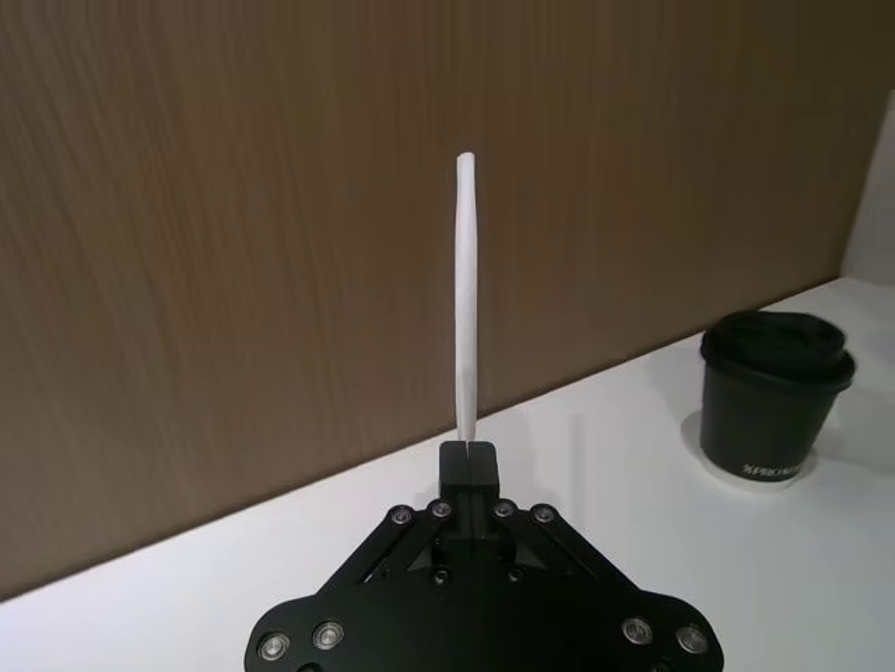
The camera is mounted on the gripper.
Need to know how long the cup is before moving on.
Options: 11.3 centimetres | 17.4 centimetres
11.3 centimetres
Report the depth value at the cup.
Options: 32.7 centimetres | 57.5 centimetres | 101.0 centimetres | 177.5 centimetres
32.7 centimetres
